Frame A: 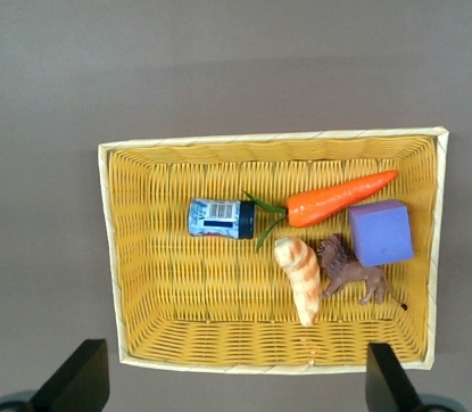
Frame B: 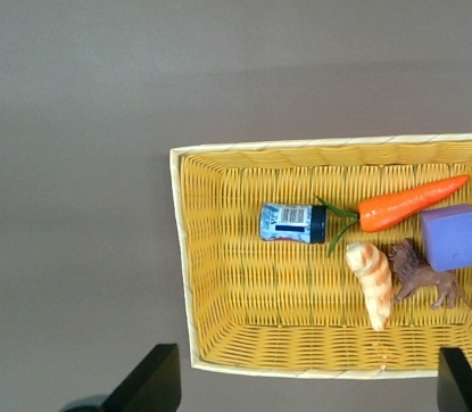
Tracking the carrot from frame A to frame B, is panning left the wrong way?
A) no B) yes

B

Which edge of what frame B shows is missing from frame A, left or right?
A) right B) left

B

